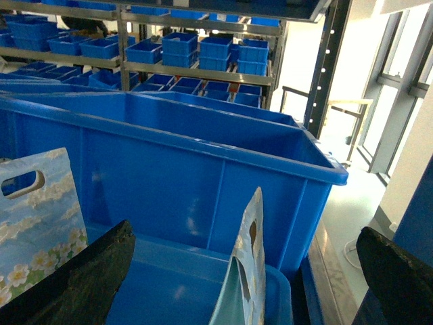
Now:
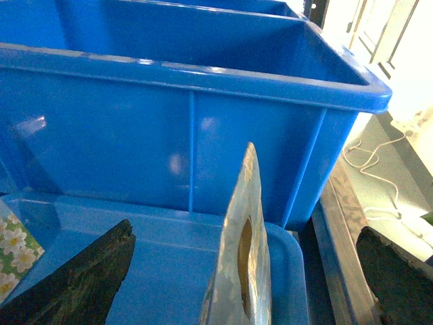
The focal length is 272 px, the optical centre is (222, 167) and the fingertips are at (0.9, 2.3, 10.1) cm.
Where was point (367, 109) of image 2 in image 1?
[333, 182]
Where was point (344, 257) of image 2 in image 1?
[323, 296]
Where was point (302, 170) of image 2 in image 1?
[293, 222]
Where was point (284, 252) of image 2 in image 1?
[276, 287]
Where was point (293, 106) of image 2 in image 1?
[287, 176]
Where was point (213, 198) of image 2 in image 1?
[227, 243]
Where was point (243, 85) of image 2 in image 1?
[256, 159]
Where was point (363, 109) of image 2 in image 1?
[330, 181]
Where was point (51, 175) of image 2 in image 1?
[109, 210]
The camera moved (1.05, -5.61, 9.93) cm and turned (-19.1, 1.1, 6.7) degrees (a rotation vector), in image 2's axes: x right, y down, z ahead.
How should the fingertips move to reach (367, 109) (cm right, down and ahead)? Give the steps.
In image 1: (333, 182)
Lens distortion: small
With the camera's turn undone = (333, 182) rotated by (19.1, -1.1, -6.7) degrees = (327, 76)
Shift in x = 327 - 367 = -40 px
Pixels from centre = 327 - 222 = 105 px
Depth = (focal length · move right - pixels from centre · move ahead) / shift = (272 · 1.05 - 105 · 9.93) / (-40) = (285.6 - 1042.65) / (-40) = -757.05 / (-40) = 18.9 cm
Right of the camera = (x - centre x) · depth / focal length = (367 - 222) · 18.9 / 272 = 10.1 cm
Down from the camera = (y - centre y) · depth / focal length = (109 - 167) · 18.9 / 272 = -4.0 cm
From the fingertips = (right, down, depth) - fingertips = (10.1, -4.0, 18.9) - (0.9, 2.3, 10.1) = (9.2, -6.3, 8.8) cm
Between the fingers? no
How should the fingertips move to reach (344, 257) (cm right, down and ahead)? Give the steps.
In image 1: (323, 296)
Lens distortion: small
With the camera's turn undone = (323, 296) rotated by (19.1, -1.1, -6.7) degrees = (317, 186)
Shift in y = 186 - 257 = -71 px
Pixels from centre = 186 - 167 = 19 px
Depth = (focal length · move down - pixels from centre · move ahead) / shift = (272 · (-5.61) - 19 · 9.93) / (-71) = (-1525.92 - 188.67) / (-71) = -1714.59 / (-71) = 24.1 cm
Right of the camera = (x - centre x) · depth / focal length = (344 - 222) · 24.1 / 272 = 10.8 cm
Down from the camera = (y - centre y) · depth / focal length = (257 - 167) · 24.1 / 272 = 8.0 cm
From the fingertips = (right, down, depth) - fingertips = (10.8, 8.0, 24.1) - (0.9, 2.3, 10.1) = (9.9, 5.7, 14.0) cm
Between the fingers? no
